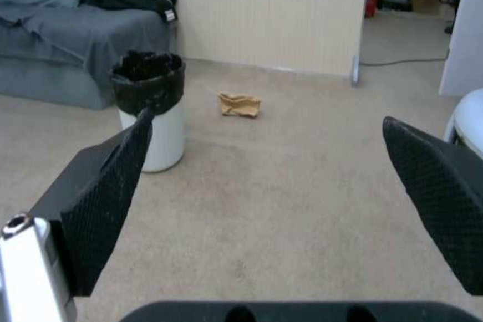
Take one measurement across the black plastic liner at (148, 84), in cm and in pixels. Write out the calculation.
Actual span ≈ 21.2 cm
Edges: (111, 82), (183, 86)
Span in the image = √((183 − 111)² + (86 − 82)²) = 72 px
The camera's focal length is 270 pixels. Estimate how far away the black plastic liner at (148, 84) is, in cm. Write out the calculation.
Distance = focal length × actual span ÷ span in the image = 270 × 21.2 ÷ 72 = 79.5 cm
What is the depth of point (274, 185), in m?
0.880
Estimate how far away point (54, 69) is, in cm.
127.1
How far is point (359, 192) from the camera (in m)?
0.856
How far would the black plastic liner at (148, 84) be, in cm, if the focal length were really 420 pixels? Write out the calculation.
Distance = focal length × actual span ÷ span in the image = 420 × 21.2 ÷ 72 = 123.7 cm
